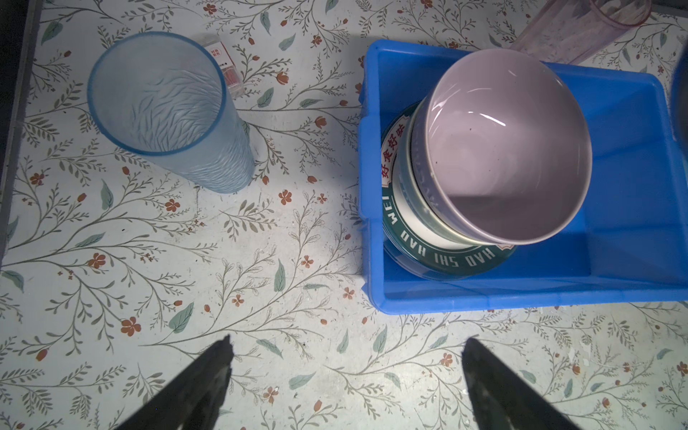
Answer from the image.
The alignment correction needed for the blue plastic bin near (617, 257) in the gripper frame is 362 millimeters right and 100 millimeters down.
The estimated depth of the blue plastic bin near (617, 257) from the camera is 316 millimeters.
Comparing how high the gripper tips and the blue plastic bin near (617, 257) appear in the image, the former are lower.
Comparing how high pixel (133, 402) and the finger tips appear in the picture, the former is lower.
